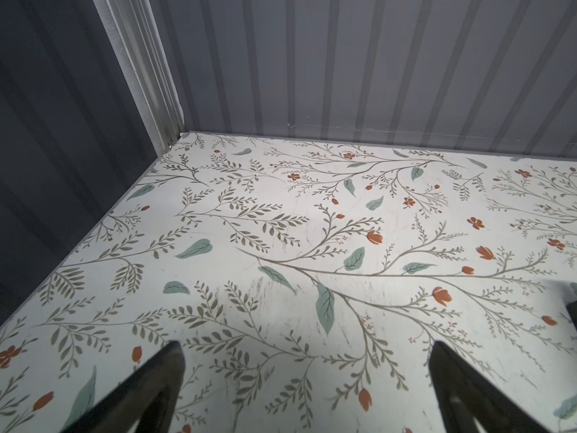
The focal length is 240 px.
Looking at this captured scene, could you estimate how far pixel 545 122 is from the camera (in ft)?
1.09

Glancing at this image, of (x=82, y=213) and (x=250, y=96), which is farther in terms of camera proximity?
(x=250, y=96)

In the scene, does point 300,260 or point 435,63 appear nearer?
point 300,260

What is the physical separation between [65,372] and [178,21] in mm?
378

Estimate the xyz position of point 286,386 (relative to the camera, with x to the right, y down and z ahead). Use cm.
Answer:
(-0.1, 10.1, 15.5)

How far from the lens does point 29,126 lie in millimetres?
251

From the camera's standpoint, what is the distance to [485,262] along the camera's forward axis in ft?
0.70

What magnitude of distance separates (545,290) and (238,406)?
0.26 meters

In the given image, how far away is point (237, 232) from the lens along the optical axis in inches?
9.70

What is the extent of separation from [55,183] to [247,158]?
8.10 inches

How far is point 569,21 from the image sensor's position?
0.27m

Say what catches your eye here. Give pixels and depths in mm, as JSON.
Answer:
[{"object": "bare flowered table", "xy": [297, 224], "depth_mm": 251}]

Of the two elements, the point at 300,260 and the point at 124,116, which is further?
the point at 124,116

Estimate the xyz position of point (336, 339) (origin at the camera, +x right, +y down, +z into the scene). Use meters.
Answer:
(0.035, 0.083, 0.173)

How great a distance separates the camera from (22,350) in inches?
6.94

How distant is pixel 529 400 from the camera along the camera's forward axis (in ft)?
0.47

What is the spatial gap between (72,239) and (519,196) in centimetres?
51.9

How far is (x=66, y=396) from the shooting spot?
157mm
